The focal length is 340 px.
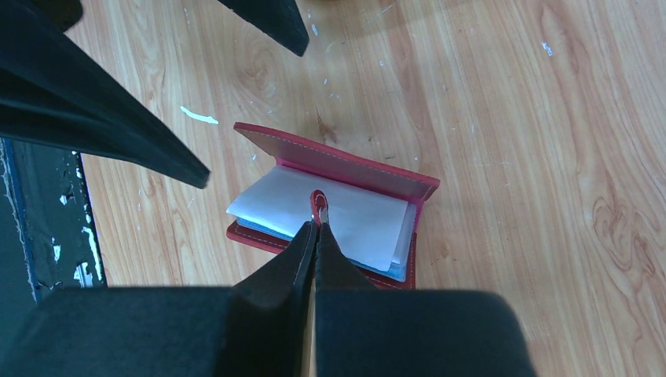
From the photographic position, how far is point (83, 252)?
275 millimetres

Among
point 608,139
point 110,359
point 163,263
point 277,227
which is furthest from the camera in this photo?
point 163,263

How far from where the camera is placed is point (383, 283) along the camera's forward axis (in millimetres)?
167

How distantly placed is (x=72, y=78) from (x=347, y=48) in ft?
0.589

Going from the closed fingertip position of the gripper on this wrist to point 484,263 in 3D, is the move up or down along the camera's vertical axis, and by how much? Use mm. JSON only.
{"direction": "down", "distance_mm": 30}

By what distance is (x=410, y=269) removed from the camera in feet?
0.580

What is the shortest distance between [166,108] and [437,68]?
0.202 metres

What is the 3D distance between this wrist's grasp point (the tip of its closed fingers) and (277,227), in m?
0.033

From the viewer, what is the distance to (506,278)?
0.710ft

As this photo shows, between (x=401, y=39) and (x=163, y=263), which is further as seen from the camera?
(x=163, y=263)

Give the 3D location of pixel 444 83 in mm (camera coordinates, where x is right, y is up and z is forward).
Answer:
(76, 68, 223)

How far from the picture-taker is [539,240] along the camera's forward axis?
21.3 cm

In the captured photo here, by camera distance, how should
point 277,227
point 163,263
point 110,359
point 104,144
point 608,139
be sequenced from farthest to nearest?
1. point 163,263
2. point 608,139
3. point 277,227
4. point 104,144
5. point 110,359

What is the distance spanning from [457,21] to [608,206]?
15.0 centimetres

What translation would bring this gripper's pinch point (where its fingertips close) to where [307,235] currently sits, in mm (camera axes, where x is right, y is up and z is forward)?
(-2, 2, -23)

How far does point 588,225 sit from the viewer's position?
8.17 inches

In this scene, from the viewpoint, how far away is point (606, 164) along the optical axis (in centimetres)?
20.6

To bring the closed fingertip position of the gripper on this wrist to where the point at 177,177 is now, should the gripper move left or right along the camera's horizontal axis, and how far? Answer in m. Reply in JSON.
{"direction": "left", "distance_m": 0.053}

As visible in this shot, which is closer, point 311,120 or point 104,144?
point 104,144

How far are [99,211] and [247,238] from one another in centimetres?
17.3

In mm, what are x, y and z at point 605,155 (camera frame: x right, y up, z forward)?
(169, 19, 206)

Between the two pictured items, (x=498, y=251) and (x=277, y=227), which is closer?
(x=277, y=227)

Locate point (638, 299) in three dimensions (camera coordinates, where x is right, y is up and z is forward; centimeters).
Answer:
(18.7, -6.8, 20.3)

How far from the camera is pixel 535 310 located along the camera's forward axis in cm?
21.3

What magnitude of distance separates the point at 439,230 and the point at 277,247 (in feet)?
0.366

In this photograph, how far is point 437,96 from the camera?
224mm

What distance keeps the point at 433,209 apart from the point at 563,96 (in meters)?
0.107
